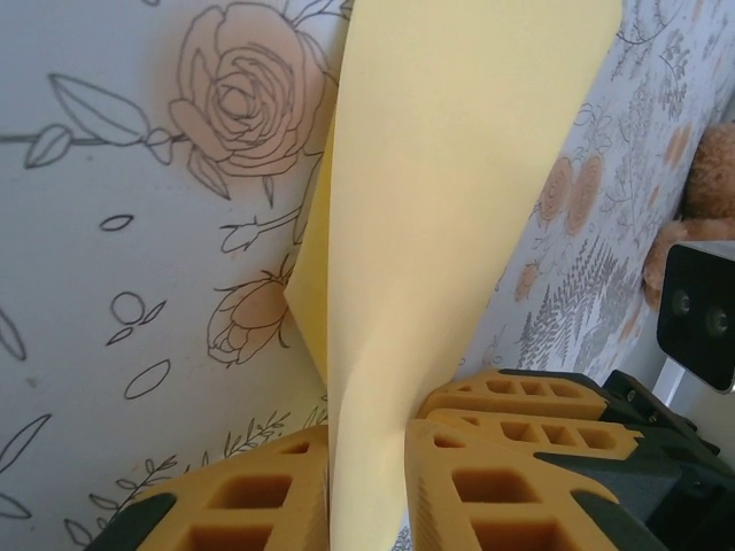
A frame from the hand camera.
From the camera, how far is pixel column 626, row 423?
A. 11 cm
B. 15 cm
B.
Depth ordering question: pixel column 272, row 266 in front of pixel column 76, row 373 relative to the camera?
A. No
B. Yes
A.
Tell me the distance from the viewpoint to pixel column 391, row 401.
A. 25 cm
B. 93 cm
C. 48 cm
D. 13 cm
D.
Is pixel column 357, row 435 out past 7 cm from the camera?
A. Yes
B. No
A.
